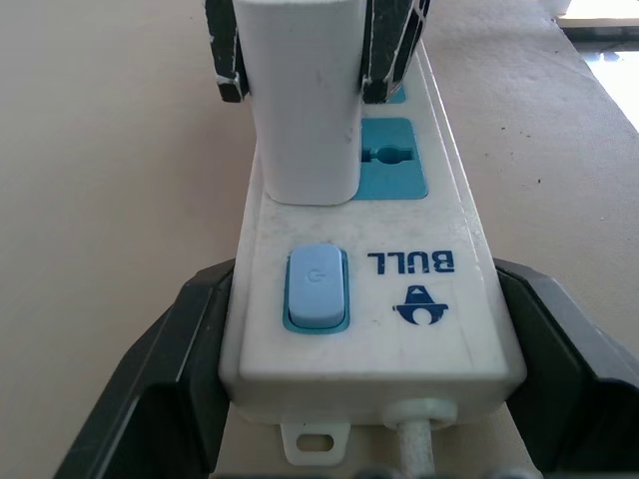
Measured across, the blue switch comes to 0.5in.
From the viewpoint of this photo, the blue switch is 3.1in away.
